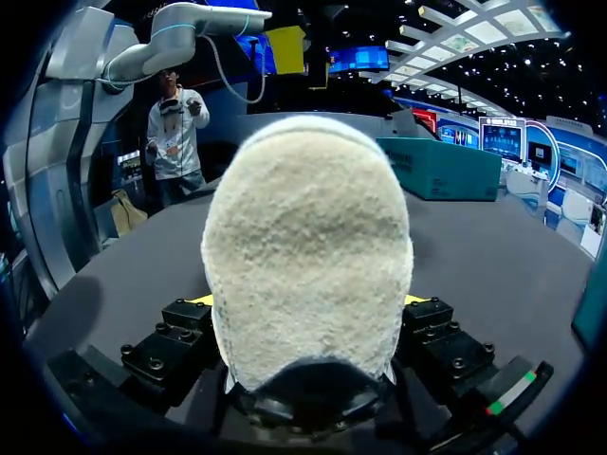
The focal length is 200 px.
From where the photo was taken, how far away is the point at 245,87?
228.0 centimetres

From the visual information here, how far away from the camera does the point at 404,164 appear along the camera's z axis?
19.33 inches

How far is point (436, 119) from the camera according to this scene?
13.934 feet

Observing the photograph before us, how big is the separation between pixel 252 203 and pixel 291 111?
273.3cm

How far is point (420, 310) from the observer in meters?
0.072

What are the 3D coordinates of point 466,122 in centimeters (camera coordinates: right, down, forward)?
(475.3, -287.4, 411.5)

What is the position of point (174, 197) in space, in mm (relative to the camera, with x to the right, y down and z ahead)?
(-1032, -162, 1315)

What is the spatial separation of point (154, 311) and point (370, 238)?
18.6 cm

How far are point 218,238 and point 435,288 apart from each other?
0.184 meters

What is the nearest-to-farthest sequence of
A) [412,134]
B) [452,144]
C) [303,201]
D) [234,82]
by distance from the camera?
[303,201]
[452,144]
[412,134]
[234,82]

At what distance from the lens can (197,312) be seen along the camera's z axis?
2.86 inches

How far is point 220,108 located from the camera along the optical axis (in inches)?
89.10

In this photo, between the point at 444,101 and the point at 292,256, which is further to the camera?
the point at 444,101

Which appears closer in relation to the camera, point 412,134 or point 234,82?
point 412,134

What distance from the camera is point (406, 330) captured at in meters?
0.070

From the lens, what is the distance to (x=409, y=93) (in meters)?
4.175

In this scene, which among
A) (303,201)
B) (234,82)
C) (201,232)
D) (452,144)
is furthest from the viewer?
(234,82)

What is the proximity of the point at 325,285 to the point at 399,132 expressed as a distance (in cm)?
103.0

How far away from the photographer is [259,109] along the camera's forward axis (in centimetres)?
234.1

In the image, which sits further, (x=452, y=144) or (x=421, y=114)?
(x=421, y=114)

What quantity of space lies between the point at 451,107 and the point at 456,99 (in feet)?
1.581

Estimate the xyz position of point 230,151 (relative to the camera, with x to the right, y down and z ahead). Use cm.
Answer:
(-100.9, -88.4, 240.8)

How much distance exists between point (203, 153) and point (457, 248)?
285.8 cm
